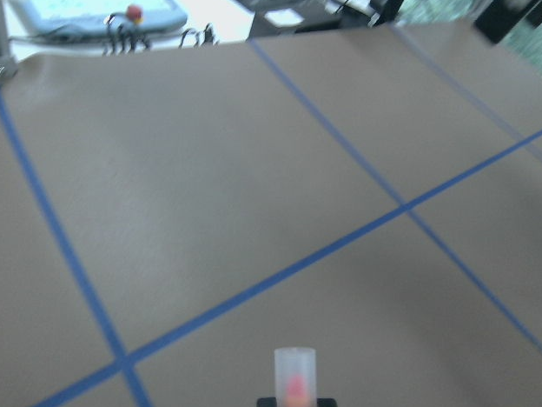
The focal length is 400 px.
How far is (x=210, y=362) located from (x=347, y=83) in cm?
51.4

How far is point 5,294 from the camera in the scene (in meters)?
0.325

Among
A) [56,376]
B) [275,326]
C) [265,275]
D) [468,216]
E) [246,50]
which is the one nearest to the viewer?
[56,376]

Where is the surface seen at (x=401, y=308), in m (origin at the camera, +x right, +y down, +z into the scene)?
(0.139, 0.111, 0.429)

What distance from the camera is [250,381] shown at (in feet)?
1.108

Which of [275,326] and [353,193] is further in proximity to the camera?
[353,193]

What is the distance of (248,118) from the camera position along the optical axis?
0.554 m

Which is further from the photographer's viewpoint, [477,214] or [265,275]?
[477,214]

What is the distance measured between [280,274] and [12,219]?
10.09 inches

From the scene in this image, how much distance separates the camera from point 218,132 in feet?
1.702

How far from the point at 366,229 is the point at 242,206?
0.153 m

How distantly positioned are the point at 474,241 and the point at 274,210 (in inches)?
10.78

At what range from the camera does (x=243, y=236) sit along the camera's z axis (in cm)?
42.9

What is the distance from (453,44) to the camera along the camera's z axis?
91.5 centimetres

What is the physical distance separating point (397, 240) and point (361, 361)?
166 millimetres

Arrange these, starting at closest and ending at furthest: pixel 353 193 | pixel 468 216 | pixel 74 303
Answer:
pixel 74 303, pixel 353 193, pixel 468 216

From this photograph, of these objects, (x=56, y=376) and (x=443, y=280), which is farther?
(x=443, y=280)

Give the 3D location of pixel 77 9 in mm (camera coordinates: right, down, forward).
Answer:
(-351, -353, 728)

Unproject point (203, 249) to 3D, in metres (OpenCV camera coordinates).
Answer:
(-0.068, 0.046, 0.404)

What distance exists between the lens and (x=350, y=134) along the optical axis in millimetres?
598

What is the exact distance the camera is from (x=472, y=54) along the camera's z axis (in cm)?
91.4

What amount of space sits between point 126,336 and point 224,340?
0.082 meters

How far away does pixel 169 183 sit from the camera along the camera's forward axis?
0.445m
